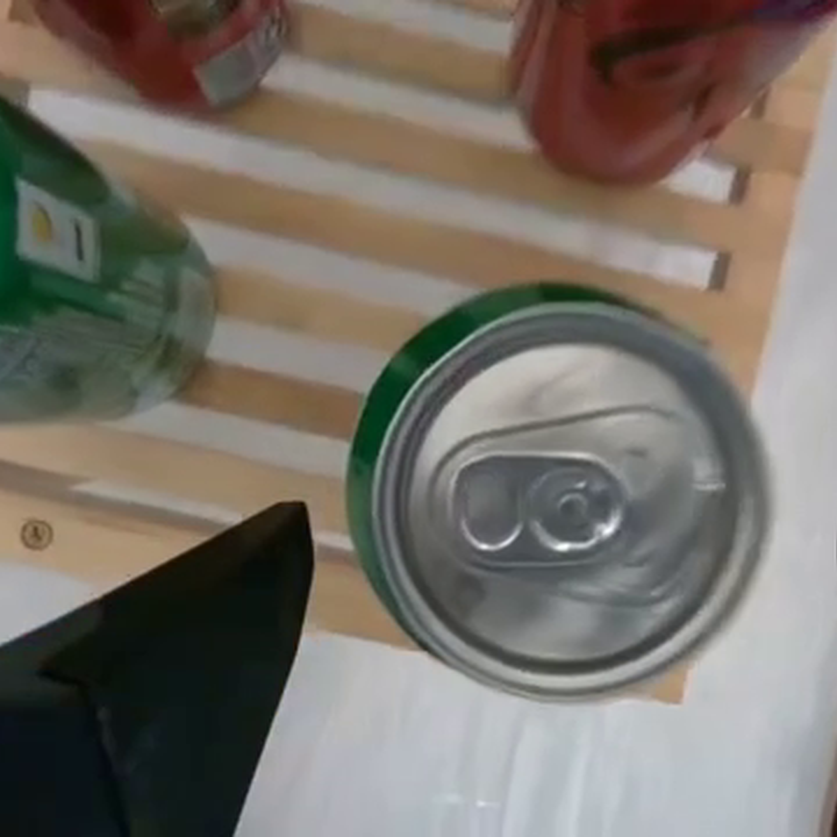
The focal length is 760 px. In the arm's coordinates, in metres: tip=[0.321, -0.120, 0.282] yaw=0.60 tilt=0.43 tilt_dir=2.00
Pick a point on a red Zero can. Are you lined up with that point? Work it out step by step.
Red Zero can: at (189, 47)
Where the gripper would land: (503, 507)
Error right in the picture ≈ -0.080 m
Error up in the picture ≈ 0.109 m
Picture right, in the arm's axes = (cos(yaw), sin(yaw)) = (cos(0.60), sin(0.60)) = (0.825, 0.565)
Picture up, in the arm's axes = (-sin(yaw), cos(yaw)) = (-0.565, 0.825)
Move = error right · picture right + error up · picture up = -0.080 · (0.825, 0.565) + 0.109 · (-0.565, 0.825) = (-0.128, 0.045) m
Target = tip + move = (0.321, -0.120) + (-0.128, 0.045) = (0.193, -0.075) m
Distance to move = √((-0.128)² + 0.045²) = 0.136 m
Lined up (within 0.02 m)? 0.136 ≥ 0.02, so no
